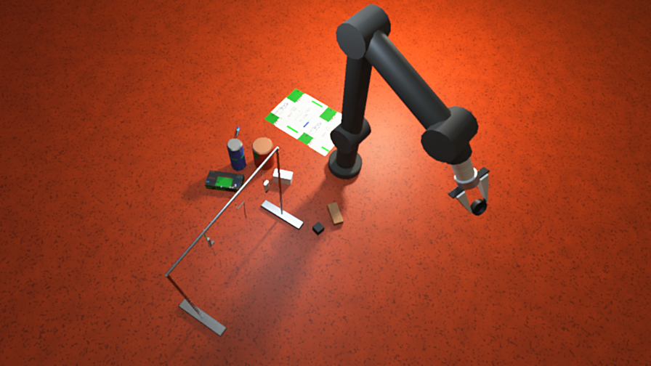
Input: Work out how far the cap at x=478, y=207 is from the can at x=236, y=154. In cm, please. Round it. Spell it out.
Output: Eighty centimetres
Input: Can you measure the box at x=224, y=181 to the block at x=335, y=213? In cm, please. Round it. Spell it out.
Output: Forty-one centimetres
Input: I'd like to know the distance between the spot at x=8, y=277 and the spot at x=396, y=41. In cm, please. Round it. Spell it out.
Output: One hundred seventy-five centimetres
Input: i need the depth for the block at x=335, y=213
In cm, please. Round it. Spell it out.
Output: One hundred forty centimetres
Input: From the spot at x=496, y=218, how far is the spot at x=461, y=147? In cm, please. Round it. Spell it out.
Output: Sixty-two centimetres
